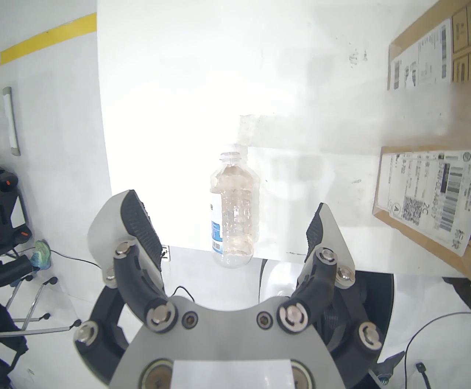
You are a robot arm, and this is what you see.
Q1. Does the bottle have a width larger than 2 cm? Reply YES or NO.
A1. YES.

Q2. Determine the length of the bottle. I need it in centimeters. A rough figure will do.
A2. I'd put the bottle at 17 cm.

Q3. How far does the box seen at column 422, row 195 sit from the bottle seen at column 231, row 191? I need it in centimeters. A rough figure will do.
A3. ~21 cm

